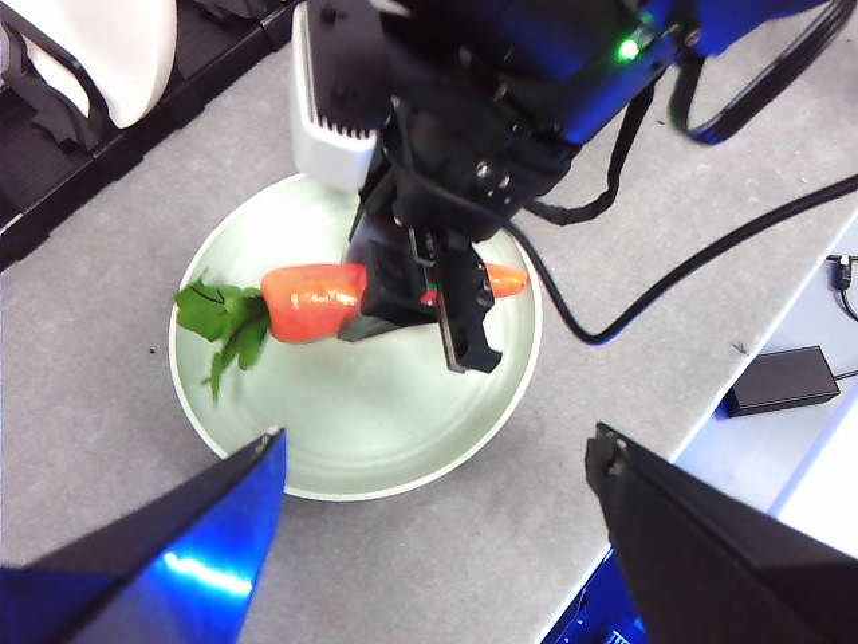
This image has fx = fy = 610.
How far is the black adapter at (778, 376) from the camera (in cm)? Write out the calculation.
True size ≈ 10.0 cm
Edge pixels: (774, 352), (784, 408)
Size in pixels = √((784 - 774)² + (408 - 352)²) = 57 px
Depth = focal length · true size / size in pixels = 610 · 10.0 / 57 = 107.0 cm
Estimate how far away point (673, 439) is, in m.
0.319
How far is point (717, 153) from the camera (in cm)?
39.3
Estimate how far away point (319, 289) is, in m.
0.296
